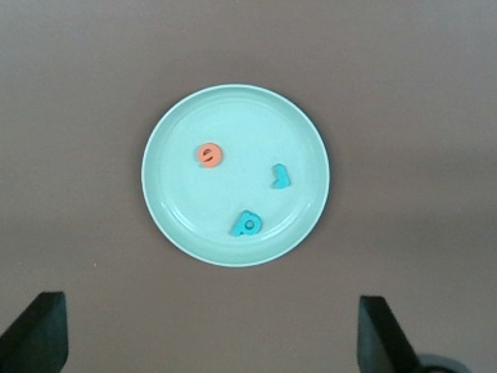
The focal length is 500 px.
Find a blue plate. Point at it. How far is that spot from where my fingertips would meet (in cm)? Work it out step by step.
Where the fingertips would meet: at (217, 306), depth: about 16.4 cm
Blue plate: at (242, 212), depth: about 55.0 cm
Forward = object depth - fingertip depth = 55.0 - 16.4 = 38.6 cm
Right of the fingertips: about 0.2 cm
Down from the fingertips: about 3.7 cm
Straight-line distance = sqrt(forward^2 + right^2 + down^2) = sqrt(38.6^2 + 0.2^2 + 3.7^2) = 38.8 cm
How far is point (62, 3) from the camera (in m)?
0.520
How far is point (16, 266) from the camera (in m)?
0.569
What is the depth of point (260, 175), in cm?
54.4
